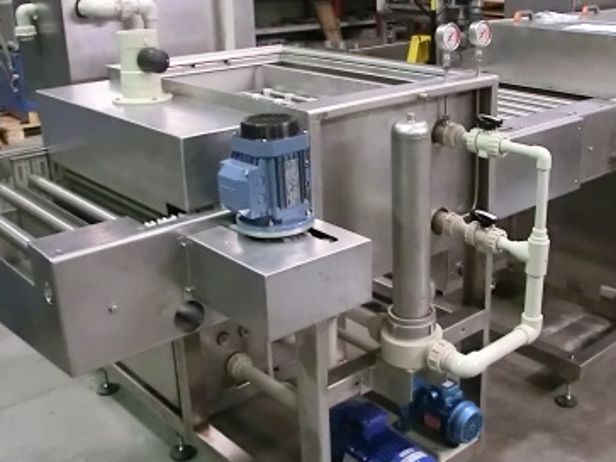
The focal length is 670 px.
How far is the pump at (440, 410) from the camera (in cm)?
218.9
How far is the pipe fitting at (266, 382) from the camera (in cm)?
225.3
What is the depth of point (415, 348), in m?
1.610
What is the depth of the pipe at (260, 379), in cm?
225.3
